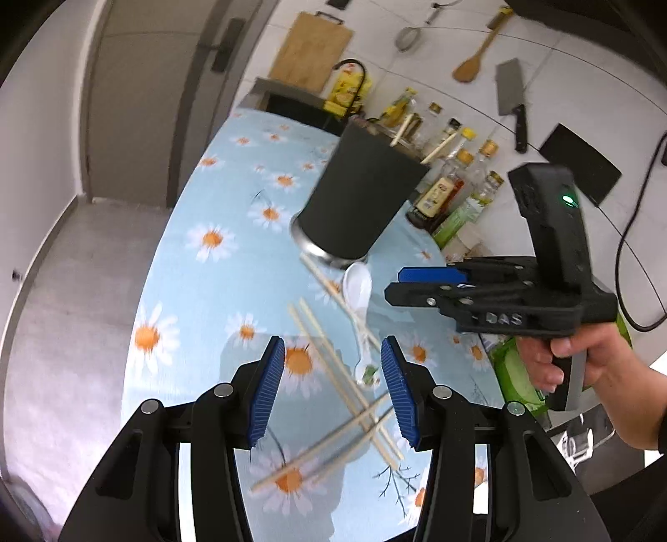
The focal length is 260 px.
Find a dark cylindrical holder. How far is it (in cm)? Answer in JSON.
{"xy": [369, 177], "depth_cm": 24.6}
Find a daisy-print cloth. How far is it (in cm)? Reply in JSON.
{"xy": [225, 275], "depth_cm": 24.4}
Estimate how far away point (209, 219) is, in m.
0.28
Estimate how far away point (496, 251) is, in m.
0.44
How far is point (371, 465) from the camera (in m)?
0.18
